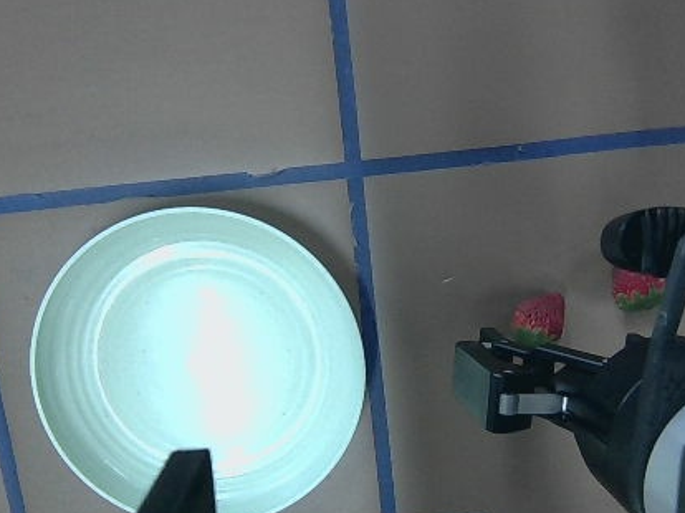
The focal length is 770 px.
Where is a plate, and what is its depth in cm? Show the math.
Location: (194, 328)
Edges: (32, 337), (363, 390)
Size in pixels = √((363 − 32)² + (390 − 337)²) = 335 px
Physical size ≈ 19.7 cm
Depth = focal length × physical size ÷ size in pixels = 770 × 19.7 ÷ 335 = 45.3 cm
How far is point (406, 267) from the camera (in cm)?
47.2
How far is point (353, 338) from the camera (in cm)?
45.9
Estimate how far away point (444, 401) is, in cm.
49.0
